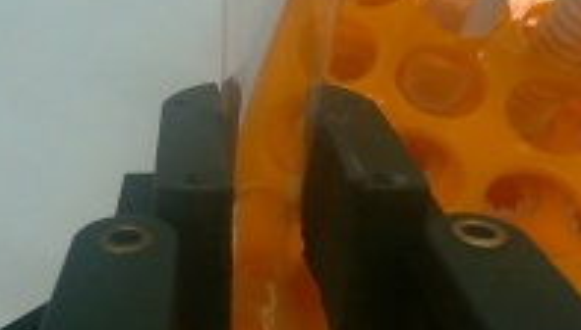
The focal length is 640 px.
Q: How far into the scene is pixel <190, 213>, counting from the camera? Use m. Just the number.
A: 0.074
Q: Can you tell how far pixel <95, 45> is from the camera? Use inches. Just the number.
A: 7.7
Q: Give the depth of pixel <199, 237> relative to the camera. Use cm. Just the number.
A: 7.5
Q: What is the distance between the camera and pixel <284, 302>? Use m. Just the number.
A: 0.094
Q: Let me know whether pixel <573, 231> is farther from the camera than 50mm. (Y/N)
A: Y
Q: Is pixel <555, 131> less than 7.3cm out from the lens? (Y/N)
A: N
